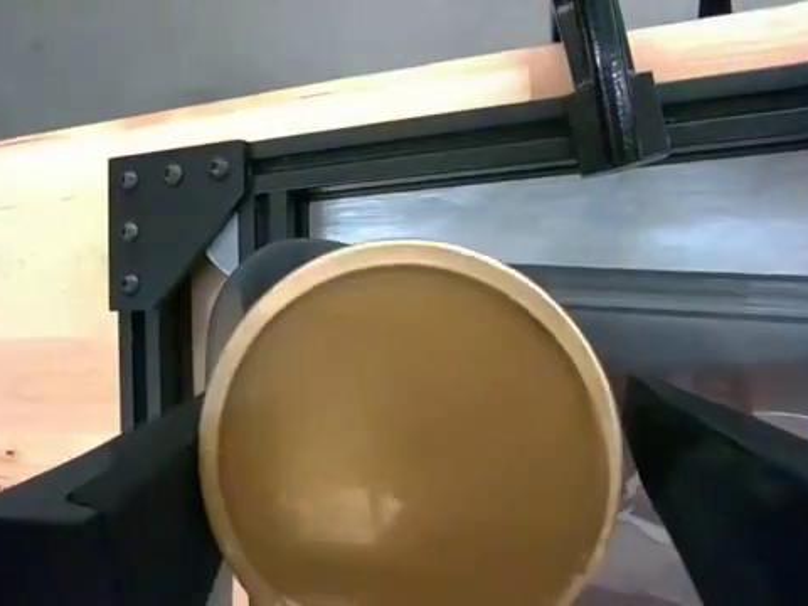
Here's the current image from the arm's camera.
**In this image, is the tan-lidded cylindrical spice jar at (411, 419) less than 0.014m from the tips of the fingers? Write 1 for yes and 0 for no.**
0

